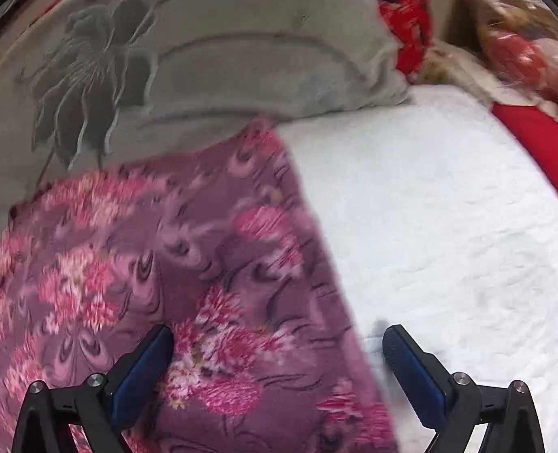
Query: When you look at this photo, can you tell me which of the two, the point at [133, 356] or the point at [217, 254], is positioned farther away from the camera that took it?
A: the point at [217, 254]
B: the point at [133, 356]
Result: A
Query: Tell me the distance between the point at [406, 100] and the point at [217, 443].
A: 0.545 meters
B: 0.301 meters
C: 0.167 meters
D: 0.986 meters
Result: B
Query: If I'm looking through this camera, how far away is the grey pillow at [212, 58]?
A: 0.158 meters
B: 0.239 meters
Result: A
